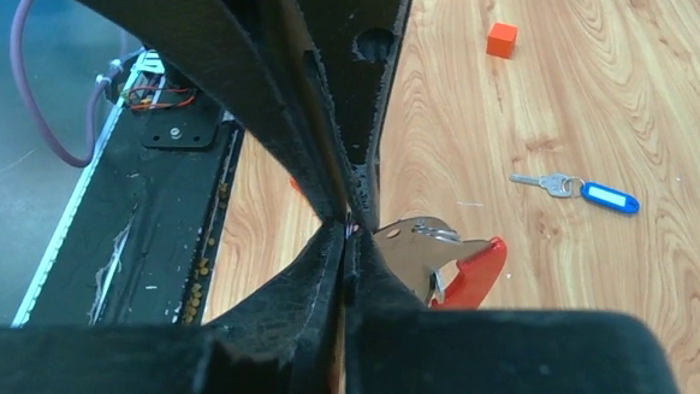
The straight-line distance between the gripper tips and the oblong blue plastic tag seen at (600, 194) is 0.351 m.
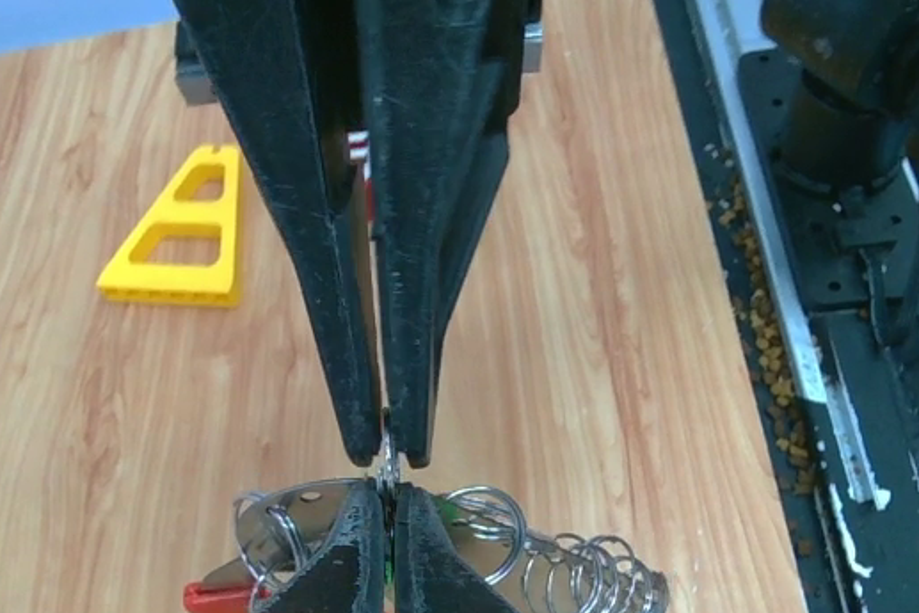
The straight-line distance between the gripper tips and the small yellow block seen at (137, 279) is 0.393 m.
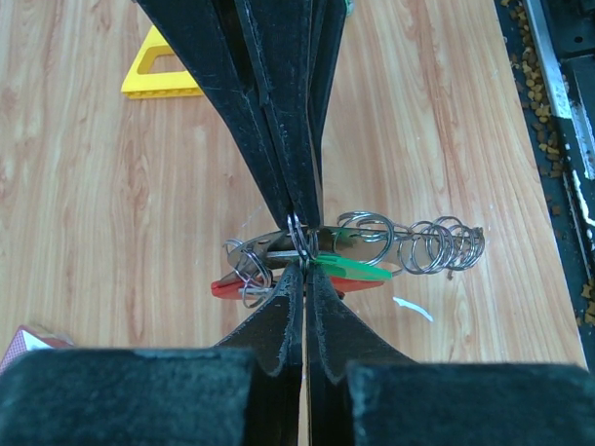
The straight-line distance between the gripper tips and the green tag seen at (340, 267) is 0.013 m.
